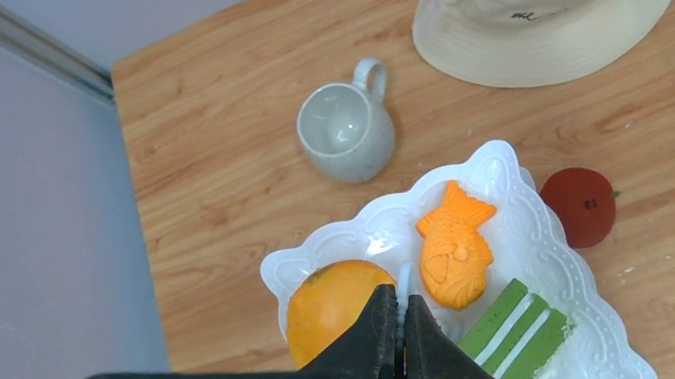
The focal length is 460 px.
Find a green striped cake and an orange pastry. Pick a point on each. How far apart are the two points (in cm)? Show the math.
Green striped cake: at (516, 335), depth: about 19.7 cm
Orange pastry: at (457, 256), depth: about 20.7 cm
Offset across the image: about 4.2 cm
Depth offset = 20.7 - 19.7 = 1.0 cm
Total distance = sqrt(offset across the image^2 + depth offset^2) = sqrt(4.2^2 + 1.0^2) = 4.3 cm
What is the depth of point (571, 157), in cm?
48.3
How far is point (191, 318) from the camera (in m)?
0.55
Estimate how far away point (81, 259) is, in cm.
52.1
